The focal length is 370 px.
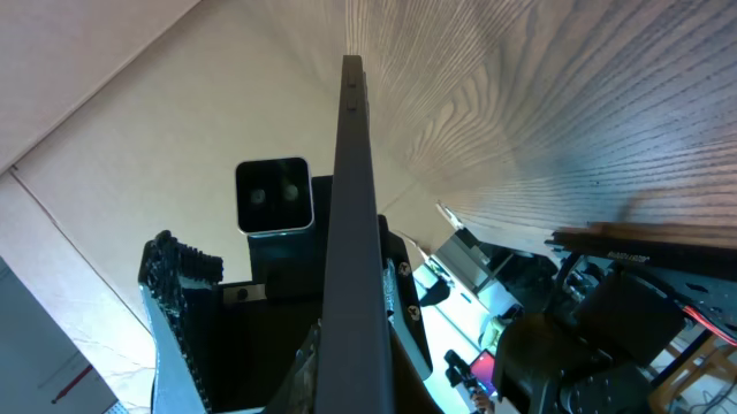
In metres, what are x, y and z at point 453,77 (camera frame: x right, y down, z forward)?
(0.085, -0.123, 0.359)

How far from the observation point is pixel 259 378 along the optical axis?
164mm

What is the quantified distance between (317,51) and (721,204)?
1.968ft

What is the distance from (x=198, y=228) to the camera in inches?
34.25

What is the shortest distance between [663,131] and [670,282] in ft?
0.42

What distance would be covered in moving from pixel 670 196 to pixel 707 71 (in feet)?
0.36

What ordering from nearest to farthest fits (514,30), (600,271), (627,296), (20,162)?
(514,30) < (627,296) < (600,271) < (20,162)

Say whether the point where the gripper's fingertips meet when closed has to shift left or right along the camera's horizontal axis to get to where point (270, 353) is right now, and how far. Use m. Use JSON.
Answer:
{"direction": "left", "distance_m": 0.043}

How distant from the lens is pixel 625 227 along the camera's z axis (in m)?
0.33

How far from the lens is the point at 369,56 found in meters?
0.49

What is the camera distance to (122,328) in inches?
33.51

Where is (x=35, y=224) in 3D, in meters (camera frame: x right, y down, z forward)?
(-0.762, 0.045, 0.855)

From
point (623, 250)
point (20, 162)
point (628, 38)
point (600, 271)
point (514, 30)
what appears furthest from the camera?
point (20, 162)

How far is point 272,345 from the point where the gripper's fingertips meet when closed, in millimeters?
90

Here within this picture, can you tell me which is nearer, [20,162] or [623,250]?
[623,250]

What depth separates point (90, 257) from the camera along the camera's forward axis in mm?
856

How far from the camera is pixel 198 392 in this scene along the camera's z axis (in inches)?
6.12

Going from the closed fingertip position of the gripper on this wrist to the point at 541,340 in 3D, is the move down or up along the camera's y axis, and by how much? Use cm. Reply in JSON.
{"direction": "down", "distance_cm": 7.1}

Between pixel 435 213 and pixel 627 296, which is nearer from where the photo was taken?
pixel 627 296

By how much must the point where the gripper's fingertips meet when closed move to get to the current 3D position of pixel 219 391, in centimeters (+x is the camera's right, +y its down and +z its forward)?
(-6.4, 4.8, 7.0)

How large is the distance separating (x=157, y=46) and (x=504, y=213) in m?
0.84

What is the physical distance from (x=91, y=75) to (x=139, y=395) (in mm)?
716

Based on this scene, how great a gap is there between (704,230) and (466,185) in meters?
0.35

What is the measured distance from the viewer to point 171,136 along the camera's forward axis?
86.7cm

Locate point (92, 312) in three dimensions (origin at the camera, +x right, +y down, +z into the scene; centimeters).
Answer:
(-62.5, 24.5, 84.9)

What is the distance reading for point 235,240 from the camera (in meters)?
0.87

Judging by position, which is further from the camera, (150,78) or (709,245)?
(150,78)
